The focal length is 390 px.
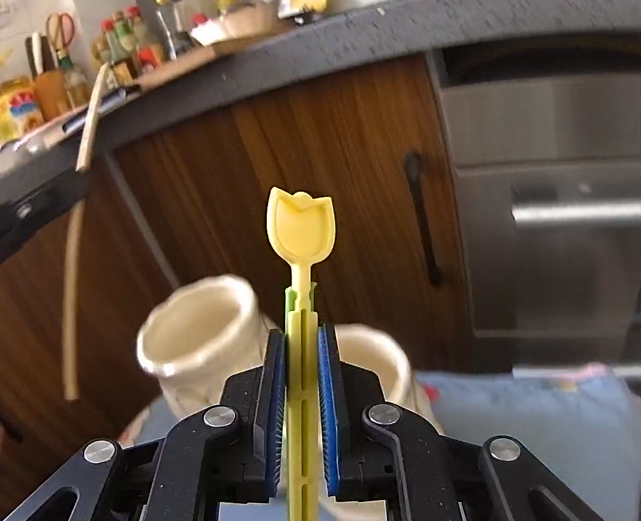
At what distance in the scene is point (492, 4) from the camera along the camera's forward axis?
22.0cm

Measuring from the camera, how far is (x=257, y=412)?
83mm

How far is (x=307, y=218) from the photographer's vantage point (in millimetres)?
130

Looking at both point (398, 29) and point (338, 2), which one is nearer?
point (398, 29)

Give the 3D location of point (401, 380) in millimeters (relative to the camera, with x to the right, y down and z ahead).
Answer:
(41, 60, 188)

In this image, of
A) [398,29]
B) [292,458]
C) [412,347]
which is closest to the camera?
[292,458]

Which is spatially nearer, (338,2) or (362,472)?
(362,472)

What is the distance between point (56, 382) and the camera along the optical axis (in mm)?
442

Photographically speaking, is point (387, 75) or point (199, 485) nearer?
point (199, 485)

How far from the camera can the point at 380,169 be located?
374 mm

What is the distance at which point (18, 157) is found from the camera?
51.6cm

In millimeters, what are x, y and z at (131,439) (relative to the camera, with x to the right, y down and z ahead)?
(-192, 188, 341)

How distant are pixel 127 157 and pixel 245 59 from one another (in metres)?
0.29

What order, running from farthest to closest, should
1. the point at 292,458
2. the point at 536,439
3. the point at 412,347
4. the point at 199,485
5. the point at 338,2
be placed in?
the point at 338,2 > the point at 412,347 > the point at 536,439 > the point at 292,458 > the point at 199,485

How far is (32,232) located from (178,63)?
0.771ft

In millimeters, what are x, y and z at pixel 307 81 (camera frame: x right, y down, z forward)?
(-12, -171, 346)

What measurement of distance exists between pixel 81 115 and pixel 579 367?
665 mm

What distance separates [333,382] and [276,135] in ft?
1.15

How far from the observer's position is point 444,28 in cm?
24.7

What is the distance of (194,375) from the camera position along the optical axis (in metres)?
0.20

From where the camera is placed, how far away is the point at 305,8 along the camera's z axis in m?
0.73

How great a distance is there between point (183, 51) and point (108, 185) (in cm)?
40.4

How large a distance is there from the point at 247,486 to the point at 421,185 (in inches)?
13.36
